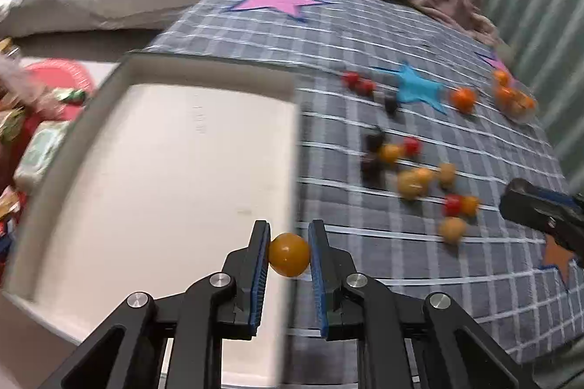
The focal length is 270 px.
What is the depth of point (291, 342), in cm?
15.6
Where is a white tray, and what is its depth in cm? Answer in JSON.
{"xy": [164, 174], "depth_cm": 21.5}
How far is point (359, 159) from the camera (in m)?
0.263
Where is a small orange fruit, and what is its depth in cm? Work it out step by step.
Location: (290, 253)
Endpoints: (289, 232), (289, 278)
Size in the image = 278 − 232 = 46 px
True size ≈ 2.0 cm
Depth = focal length × true size ÷ size in the image = 270 × 2.0 ÷ 46 = 11.7 cm
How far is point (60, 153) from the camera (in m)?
0.174
